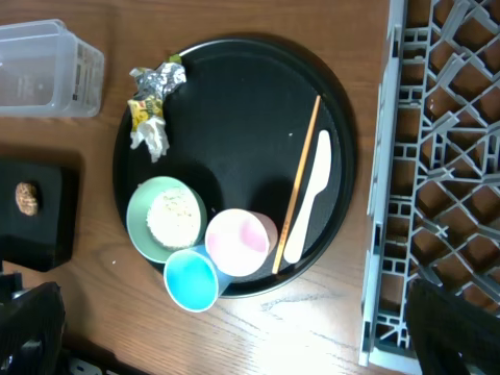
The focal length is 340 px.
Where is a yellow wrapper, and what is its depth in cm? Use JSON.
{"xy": [146, 108], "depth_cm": 50.8}
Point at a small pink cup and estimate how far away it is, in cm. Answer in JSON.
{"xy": [241, 234], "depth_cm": 38.6}
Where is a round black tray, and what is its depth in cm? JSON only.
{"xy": [239, 109], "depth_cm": 47.9}
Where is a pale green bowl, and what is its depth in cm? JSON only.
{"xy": [155, 253], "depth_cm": 48.9}
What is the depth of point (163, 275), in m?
0.525
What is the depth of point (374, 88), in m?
0.418
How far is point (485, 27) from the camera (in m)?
0.372
